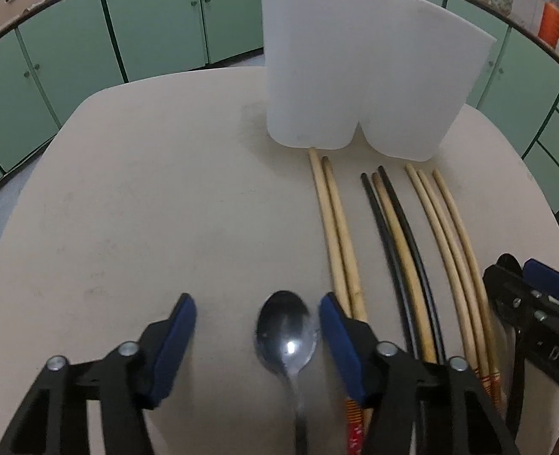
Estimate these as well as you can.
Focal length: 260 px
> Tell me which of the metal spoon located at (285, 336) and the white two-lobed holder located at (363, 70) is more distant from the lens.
Farther: the white two-lobed holder
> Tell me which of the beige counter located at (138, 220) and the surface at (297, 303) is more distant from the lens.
Farther: the beige counter located at (138, 220)
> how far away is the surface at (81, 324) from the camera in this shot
It's roughly 10.8 cm from the lens.
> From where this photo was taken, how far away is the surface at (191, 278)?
The depth is 12.9 cm.
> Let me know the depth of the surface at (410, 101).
14.3 cm, roughly.
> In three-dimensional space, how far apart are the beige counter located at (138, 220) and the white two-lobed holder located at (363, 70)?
~16.6 cm
